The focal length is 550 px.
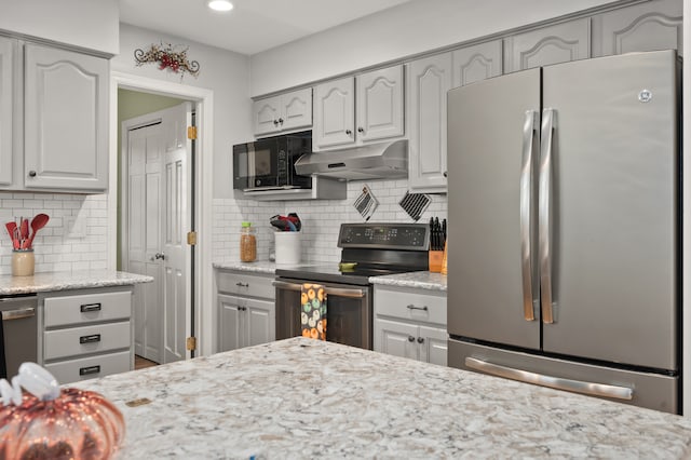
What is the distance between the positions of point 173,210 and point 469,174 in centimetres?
274

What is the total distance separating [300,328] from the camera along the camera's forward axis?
3.42 meters

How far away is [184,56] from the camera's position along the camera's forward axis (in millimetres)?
3969

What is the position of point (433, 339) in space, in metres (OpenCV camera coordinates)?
(0.44, 0.55, 2.77)

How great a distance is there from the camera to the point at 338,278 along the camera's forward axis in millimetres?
3176

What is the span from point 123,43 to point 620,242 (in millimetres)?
3251

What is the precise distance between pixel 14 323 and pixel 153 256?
199 centimetres

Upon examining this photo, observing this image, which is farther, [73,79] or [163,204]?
[163,204]

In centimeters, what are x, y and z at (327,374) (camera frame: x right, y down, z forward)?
(-4, 30, 114)

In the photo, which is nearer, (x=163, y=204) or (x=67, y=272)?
(x=67, y=272)

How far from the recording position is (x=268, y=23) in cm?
371

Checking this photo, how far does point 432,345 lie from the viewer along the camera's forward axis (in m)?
2.77

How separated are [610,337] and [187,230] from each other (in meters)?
3.11

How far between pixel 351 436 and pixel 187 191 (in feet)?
12.0

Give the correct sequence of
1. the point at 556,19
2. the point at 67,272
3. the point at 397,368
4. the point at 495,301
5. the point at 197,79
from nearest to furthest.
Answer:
the point at 397,368 → the point at 495,301 → the point at 556,19 → the point at 67,272 → the point at 197,79

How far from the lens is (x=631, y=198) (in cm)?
192

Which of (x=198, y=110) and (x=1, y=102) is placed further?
(x=198, y=110)

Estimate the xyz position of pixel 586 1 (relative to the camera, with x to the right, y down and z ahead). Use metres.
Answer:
(1.16, -1.09, 2.63)

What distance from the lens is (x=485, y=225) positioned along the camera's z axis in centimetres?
229

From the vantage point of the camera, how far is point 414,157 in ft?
10.8

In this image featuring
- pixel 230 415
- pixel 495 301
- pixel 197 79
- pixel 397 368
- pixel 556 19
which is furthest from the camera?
pixel 197 79

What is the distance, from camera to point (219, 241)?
4.24 meters

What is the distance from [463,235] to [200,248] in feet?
7.87
